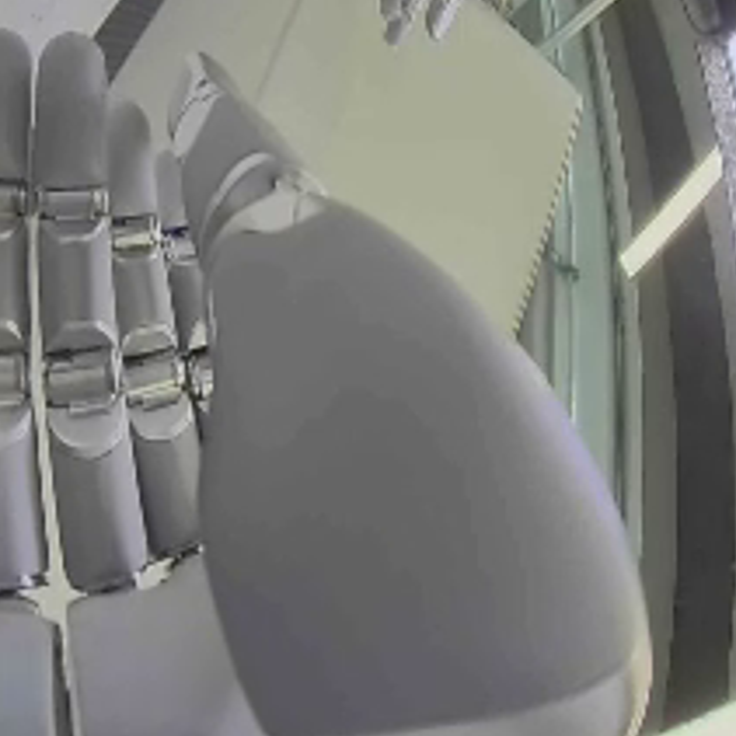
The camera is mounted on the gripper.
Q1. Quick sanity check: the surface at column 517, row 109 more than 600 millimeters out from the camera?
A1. Yes

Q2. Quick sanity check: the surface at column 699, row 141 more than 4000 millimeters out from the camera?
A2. No

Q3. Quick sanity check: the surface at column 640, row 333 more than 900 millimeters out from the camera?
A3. Yes

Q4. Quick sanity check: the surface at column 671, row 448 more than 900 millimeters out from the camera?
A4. Yes

